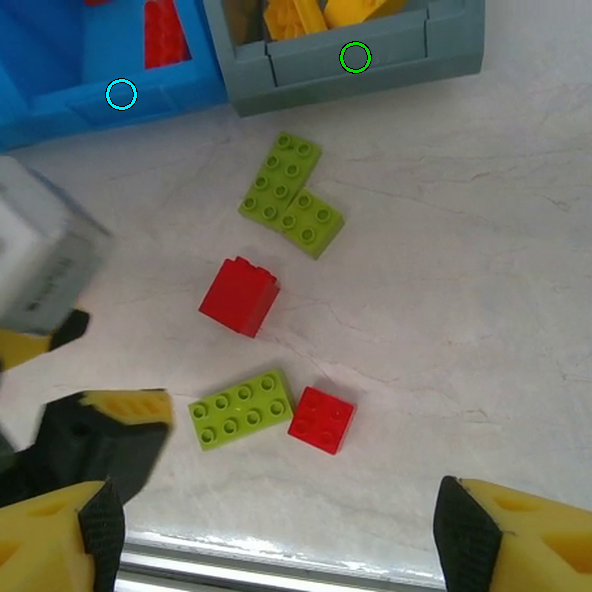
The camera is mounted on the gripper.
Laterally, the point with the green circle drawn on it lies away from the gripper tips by 4.8 centimetres right.
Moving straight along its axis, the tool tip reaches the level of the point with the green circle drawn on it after 26.7 centimetres.
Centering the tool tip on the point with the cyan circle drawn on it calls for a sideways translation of 10.2 centimetres left.
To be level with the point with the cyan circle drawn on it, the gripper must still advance 30.2 centimetres.
